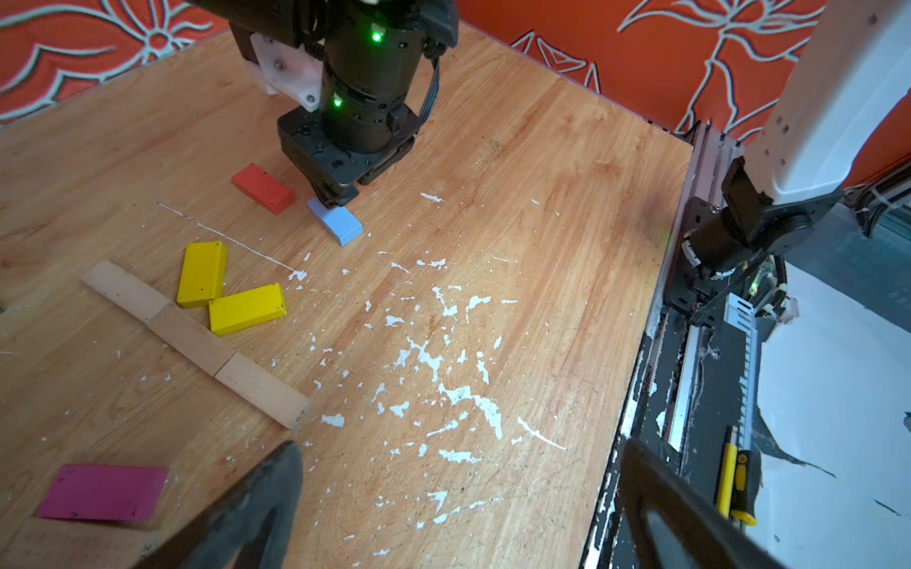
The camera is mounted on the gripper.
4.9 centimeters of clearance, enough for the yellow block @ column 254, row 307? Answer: Yes.
